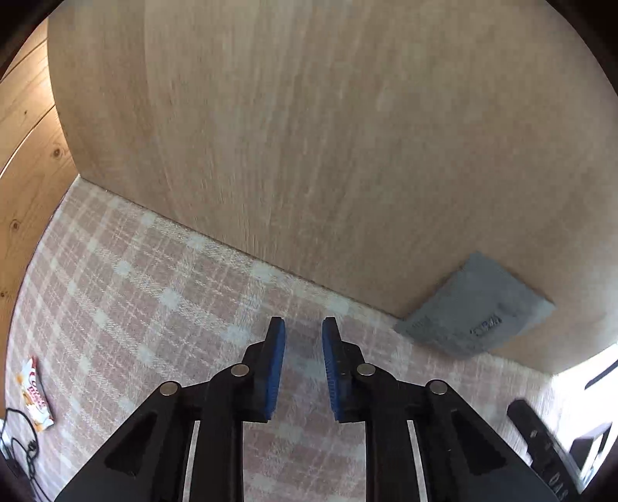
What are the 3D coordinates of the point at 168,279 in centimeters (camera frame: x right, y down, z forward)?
(-9.1, 1.1, 13.8)

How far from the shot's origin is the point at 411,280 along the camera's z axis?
0.317 ft

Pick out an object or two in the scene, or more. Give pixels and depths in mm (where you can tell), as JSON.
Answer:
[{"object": "flat grey rectangular card", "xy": [477, 321], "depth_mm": 92}, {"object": "upright light wooden board", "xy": [309, 135], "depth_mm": 61}, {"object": "pink checked bench cloth", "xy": [135, 290], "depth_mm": 132}, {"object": "small printed snack sachet", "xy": [37, 394]}]

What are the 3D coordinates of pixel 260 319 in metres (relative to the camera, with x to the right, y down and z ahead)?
(-0.027, 0.033, 0.135)

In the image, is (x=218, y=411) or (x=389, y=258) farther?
(x=389, y=258)

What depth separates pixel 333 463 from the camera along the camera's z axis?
104mm

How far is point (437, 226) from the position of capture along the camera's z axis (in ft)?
0.23

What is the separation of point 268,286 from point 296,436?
3.68 inches

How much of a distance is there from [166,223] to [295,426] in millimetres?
160

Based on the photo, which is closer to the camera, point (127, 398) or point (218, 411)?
point (218, 411)

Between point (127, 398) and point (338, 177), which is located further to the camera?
point (127, 398)

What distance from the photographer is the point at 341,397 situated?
66mm

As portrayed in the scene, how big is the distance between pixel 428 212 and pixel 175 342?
5.79 inches

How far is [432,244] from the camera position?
75 millimetres

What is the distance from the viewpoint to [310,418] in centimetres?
11.6

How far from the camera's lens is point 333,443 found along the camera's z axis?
110mm

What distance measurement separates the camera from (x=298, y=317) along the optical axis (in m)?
0.14

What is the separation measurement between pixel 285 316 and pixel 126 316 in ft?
0.36
